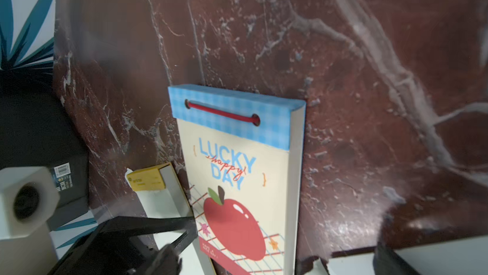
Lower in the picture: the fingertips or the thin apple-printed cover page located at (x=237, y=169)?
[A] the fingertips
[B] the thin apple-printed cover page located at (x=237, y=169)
[A] the fingertips
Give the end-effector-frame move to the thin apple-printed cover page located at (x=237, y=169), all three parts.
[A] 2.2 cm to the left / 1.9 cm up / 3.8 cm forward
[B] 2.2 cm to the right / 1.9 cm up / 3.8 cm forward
[A] 2.2 cm to the left / 1.9 cm up / 3.8 cm forward
